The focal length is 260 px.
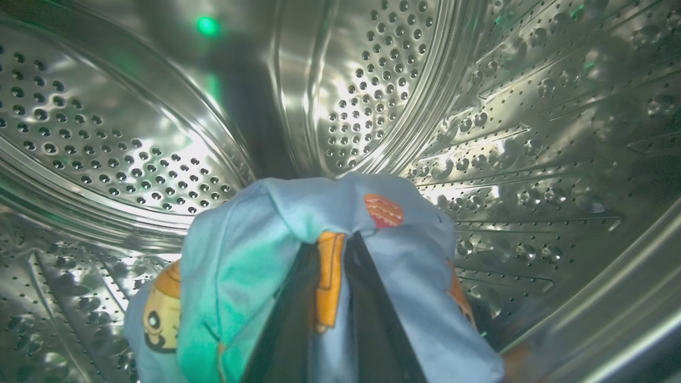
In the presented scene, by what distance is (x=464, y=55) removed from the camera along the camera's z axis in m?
0.267

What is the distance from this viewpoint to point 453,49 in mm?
266

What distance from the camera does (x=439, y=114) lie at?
295 millimetres

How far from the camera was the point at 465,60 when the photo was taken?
0.269 metres

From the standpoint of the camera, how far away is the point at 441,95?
0.947 ft
